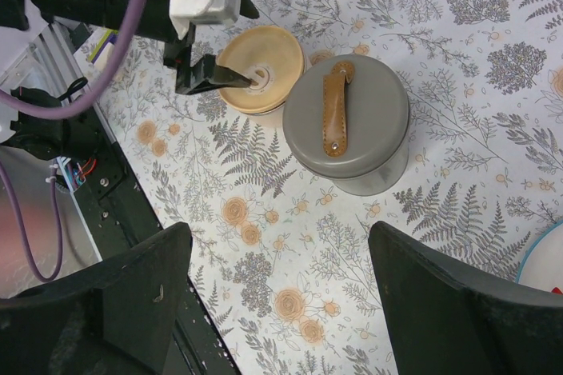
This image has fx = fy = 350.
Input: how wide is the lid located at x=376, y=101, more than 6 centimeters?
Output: yes
